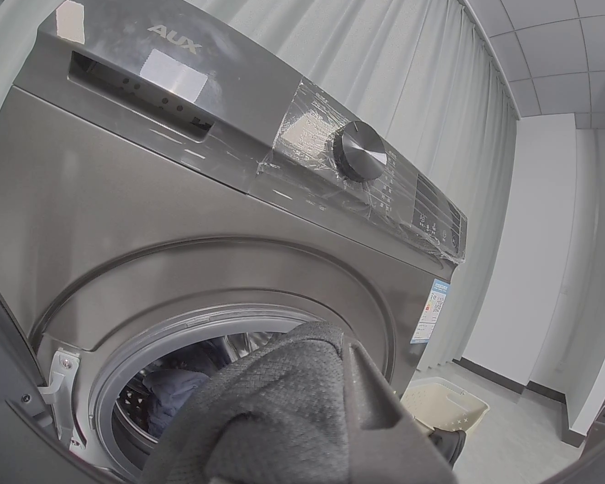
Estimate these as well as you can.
Seen from the camera, pixel column 491, row 78 lies at a depth of 142.9 centimeters.
Between pixel column 487, row 162 and pixel column 131, row 128, the nearer to the camera turns out to be pixel column 131, row 128.
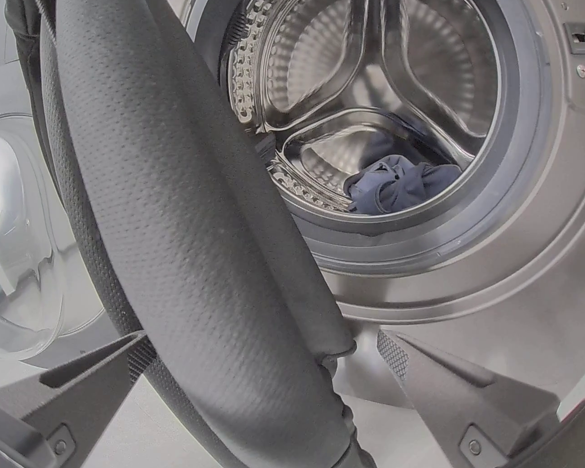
Seen from the camera, pixel column 356, row 206 lies at a depth of 32.6 centimeters.
Between pixel column 317, row 232 and pixel column 201, row 15, the nearer to the camera turns out to be pixel column 201, row 15.
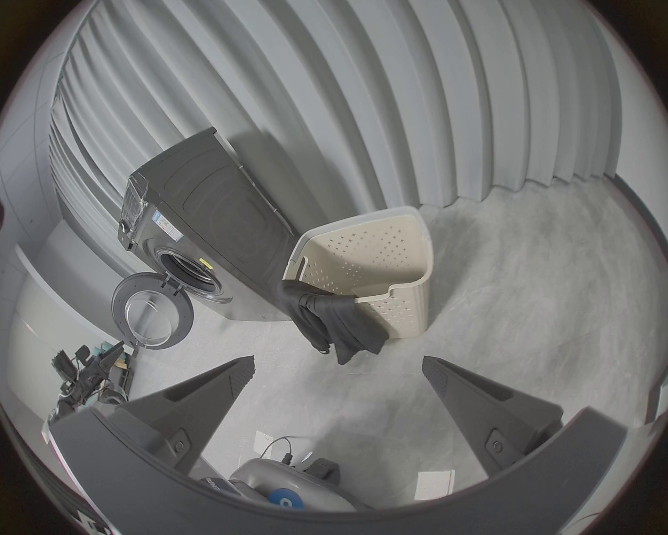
Seen from the camera, pixel column 381, row 165 lies at a depth of 76.5 centimeters.
Between pixel column 348, row 246 and pixel column 390, row 166, the nearer to the camera turns out to be pixel column 348, row 246.
